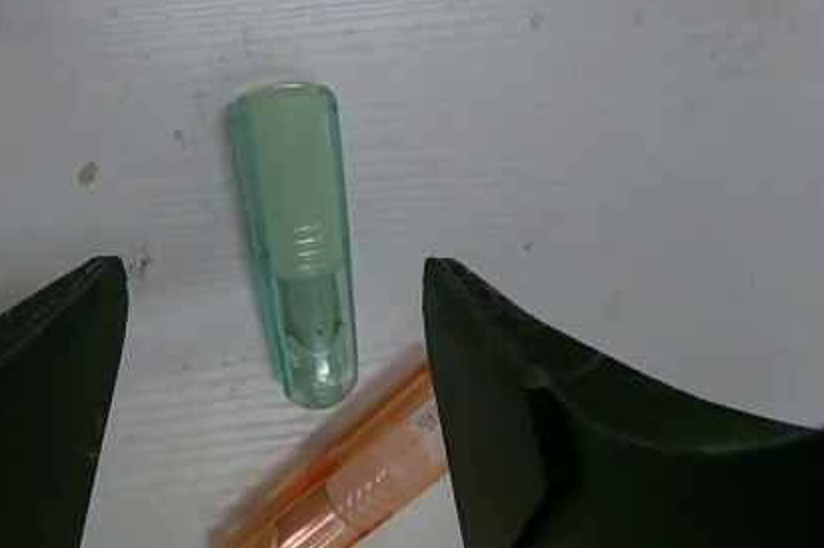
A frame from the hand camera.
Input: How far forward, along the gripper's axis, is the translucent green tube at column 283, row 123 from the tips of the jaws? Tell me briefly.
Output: About 55 mm, forward only.
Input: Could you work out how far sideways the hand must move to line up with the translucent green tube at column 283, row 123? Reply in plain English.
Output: Roughly 2 mm right for the translucent green tube at column 283, row 123.
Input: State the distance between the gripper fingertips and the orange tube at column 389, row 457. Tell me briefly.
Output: About 83 mm from the orange tube at column 389, row 457.
